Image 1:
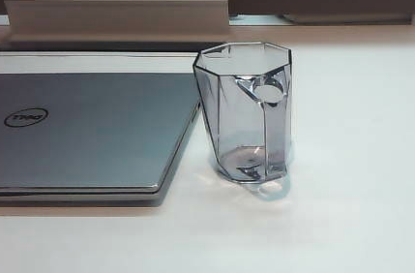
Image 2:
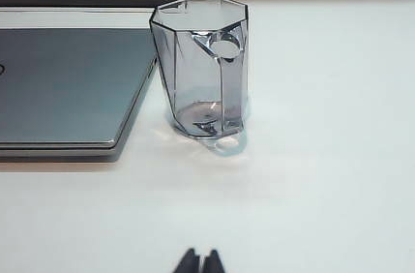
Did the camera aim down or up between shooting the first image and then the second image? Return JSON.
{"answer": "down"}
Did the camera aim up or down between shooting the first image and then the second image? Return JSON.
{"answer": "down"}
